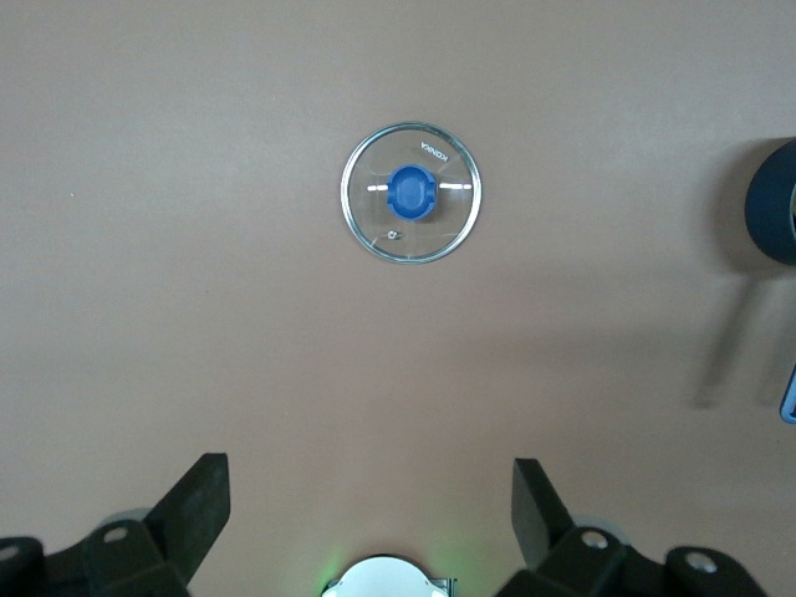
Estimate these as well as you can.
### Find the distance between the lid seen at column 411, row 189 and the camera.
54.7cm.

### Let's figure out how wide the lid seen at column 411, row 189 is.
17.3cm.

